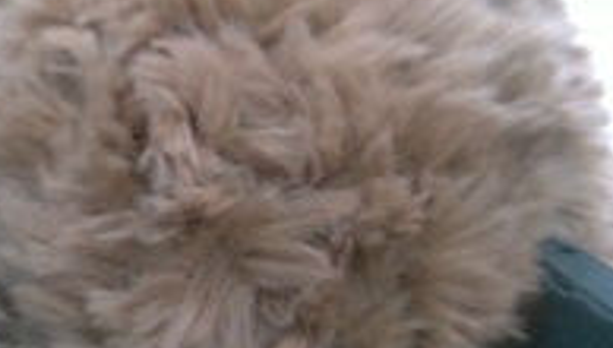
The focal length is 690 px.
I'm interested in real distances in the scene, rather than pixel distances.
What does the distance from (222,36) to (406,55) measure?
2.1 centimetres

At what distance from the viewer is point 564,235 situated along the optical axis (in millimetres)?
95

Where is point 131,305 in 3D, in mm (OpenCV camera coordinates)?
(-21, 15, 78)

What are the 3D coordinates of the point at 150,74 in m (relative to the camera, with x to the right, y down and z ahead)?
(-0.018, -0.012, 0.080)

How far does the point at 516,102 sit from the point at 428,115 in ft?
0.038

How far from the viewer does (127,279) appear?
0.260 feet

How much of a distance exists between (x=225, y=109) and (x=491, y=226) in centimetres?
3.5

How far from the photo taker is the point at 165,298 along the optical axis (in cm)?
7.8

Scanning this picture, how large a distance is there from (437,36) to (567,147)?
0.070 ft

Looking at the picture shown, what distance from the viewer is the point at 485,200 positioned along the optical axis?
8.8cm

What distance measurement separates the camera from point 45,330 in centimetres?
7.9

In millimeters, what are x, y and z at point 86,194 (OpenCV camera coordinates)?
(-26, 2, 79)

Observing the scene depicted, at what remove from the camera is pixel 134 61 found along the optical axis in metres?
0.080

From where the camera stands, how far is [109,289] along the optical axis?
0.079 meters

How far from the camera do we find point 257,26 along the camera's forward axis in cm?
8.3

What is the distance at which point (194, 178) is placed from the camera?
0.259 ft

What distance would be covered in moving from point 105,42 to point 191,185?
0.020 m
